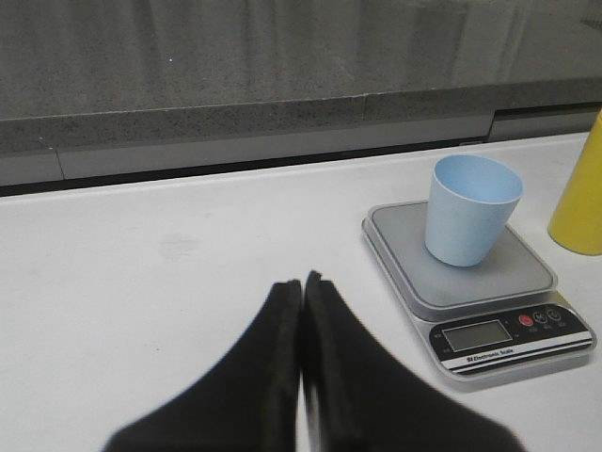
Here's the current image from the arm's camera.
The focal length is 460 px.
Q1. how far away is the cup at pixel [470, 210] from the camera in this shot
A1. Approximately 0.373 meters.

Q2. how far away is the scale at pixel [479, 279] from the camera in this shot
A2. Approximately 0.414 meters.

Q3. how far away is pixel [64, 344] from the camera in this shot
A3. Approximately 0.380 meters.

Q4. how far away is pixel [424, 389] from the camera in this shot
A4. Approximately 0.067 meters.

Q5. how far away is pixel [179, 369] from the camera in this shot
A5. Approximately 0.367 meters.

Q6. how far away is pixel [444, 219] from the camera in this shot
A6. Approximately 0.397 meters.

